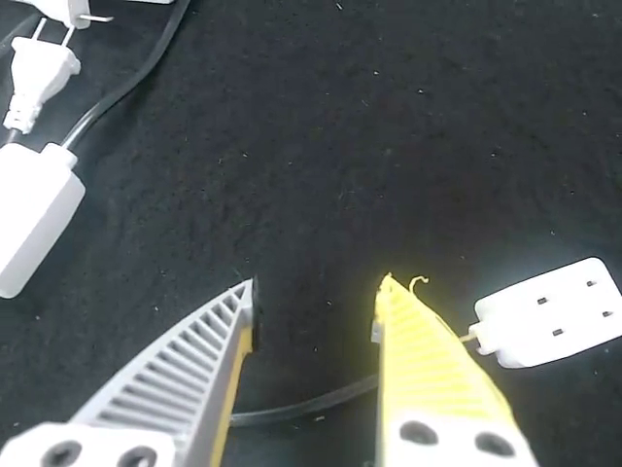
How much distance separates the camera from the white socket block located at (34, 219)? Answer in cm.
15.1 cm, roughly.

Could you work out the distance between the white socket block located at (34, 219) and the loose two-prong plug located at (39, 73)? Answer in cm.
Roughly 6.8 cm in a straight line.

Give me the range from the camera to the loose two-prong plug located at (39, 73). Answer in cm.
Somewhere near 18.0 cm.

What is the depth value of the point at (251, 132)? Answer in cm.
Estimated at 19.4 cm.

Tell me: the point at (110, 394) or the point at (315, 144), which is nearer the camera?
Looks like the point at (110, 394).

